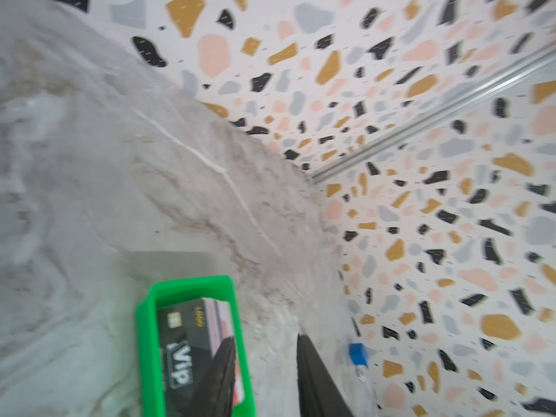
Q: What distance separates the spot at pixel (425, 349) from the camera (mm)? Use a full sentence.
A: The depth of the spot at pixel (425, 349) is 604 millimeters.
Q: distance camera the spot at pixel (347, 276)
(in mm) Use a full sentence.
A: The estimated depth of the spot at pixel (347, 276) from the camera is 719 millimeters.
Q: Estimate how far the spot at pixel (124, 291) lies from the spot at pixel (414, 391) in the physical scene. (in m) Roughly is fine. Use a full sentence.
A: The estimated distance from the spot at pixel (124, 291) to the spot at pixel (414, 391) is 0.73 meters.
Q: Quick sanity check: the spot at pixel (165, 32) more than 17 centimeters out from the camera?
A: yes
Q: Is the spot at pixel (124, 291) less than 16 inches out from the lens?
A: yes
